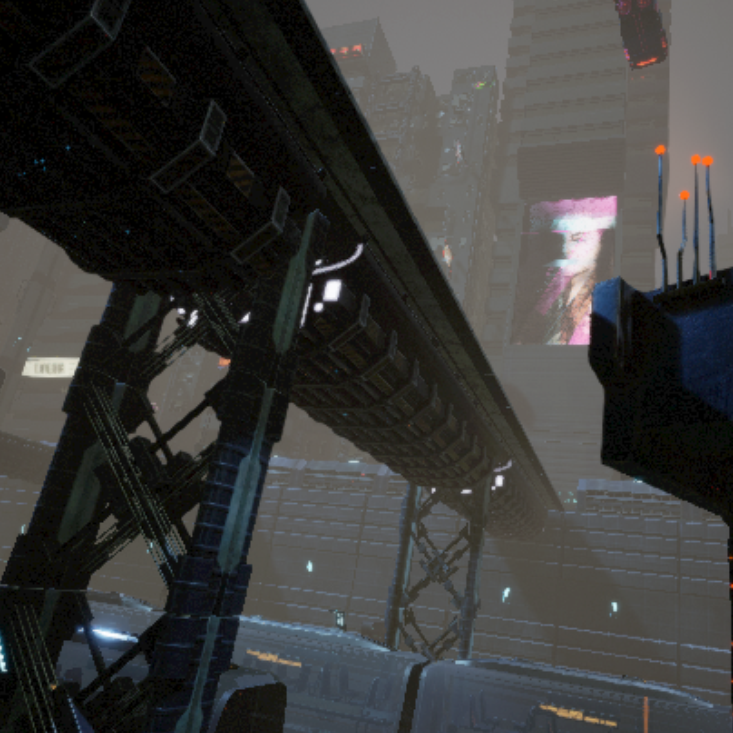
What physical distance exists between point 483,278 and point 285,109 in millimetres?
61180

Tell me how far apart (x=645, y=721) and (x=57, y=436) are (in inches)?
2534

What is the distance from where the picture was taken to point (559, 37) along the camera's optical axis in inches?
2189

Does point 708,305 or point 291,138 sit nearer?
point 708,305

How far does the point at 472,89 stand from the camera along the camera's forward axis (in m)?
62.7

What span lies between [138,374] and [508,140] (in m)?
59.6

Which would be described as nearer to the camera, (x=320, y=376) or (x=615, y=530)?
(x=320, y=376)

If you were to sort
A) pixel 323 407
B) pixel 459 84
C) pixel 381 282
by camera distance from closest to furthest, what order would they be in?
pixel 381 282 < pixel 323 407 < pixel 459 84

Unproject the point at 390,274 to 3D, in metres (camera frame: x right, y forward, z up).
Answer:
(0.52, 10.92, 1.67)

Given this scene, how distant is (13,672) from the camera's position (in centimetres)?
717

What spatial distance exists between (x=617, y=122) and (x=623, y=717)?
45.7 meters

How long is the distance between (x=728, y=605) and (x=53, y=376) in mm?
67579

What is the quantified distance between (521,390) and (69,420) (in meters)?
40.9

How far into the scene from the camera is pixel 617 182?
4938 centimetres

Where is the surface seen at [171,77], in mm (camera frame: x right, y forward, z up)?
(-1827, 6163, 2784)

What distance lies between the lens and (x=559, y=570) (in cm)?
2976

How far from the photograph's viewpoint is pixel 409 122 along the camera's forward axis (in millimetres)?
62688

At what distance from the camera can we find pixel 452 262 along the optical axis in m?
55.5

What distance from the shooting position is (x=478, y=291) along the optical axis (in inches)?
2551

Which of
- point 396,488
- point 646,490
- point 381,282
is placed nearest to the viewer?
point 381,282

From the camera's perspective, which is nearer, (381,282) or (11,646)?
(11,646)

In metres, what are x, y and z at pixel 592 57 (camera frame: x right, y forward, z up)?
(21.09, 53.10, 28.44)

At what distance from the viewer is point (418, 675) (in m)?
15.4
